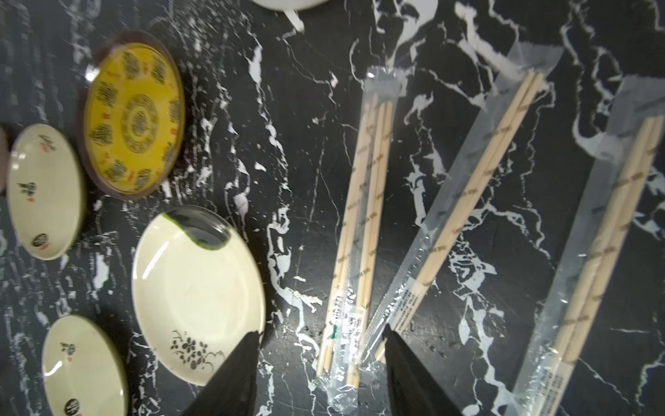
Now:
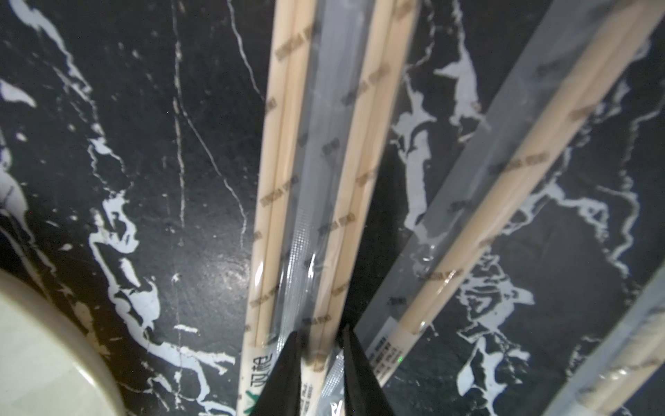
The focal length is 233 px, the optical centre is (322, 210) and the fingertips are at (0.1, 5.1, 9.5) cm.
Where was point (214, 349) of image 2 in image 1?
[311, 294]
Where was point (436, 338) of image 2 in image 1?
[440, 295]
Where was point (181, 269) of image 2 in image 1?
[304, 243]
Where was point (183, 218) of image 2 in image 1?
[311, 217]
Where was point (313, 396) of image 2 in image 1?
[362, 326]
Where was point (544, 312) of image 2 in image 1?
[505, 281]
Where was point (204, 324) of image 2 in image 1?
[309, 276]
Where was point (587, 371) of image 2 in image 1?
[545, 326]
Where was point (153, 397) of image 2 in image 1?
[271, 327]
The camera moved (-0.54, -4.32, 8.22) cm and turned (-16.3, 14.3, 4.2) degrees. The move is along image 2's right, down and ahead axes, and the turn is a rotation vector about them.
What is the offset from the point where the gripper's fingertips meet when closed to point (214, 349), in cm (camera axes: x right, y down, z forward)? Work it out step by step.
Same point in image 1: (311, 294)
Lens distortion: small
With the camera's turn undone = (311, 294) rotated by (16.3, -14.3, -4.2) degrees = (257, 229)
Disparity in y = 229 - 349 = -120 px
Pixels from centre = 229 - 210 = 19 px
Depth = (focal length · move down - pixels from centre · move ahead) / disparity = (233 · (-4.32) - 19 · 8.22) / (-120) = (-1006.56 - 156.18) / (-120) = -1162.74 / (-120) = 9.7 cm
Right of the camera ≈ -4.5 cm
Down from the camera ≈ 5.4 cm
Offset = (right, down, depth) - fingertips = (-4.5, 5.4, 9.7) - (0.1, 5.1, 9.5) = (-4.6, 0.3, 0.2) cm
Is that point where the fingertips would close? maybe
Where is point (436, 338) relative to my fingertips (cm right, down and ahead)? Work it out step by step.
Same point in image 1: (440, 295)
Lens distortion: small
With the camera's turn undone = (440, 295) rotated by (16.3, -14.3, -4.2) degrees = (372, 215)
Disparity in y = 215 - 338 = -123 px
Pixels from centre = 215 - 210 = 5 px
Depth = (focal length · move down - pixels from centre · move ahead) / disparity = (233 · (-4.32) - 5 · 8.22) / (-123) = (-1006.56 - 41.1) / (-123) = -1047.66 / (-123) = 8.5 cm
Right of the camera ≈ 4.2 cm
Down from the camera ≈ 4.4 cm
Offset = (right, down, depth) - fingertips = (4.2, 4.4, 8.5) - (0.1, 5.1, 9.5) = (4.1, -0.7, -1.0) cm
Is that point where the fingertips would close? maybe
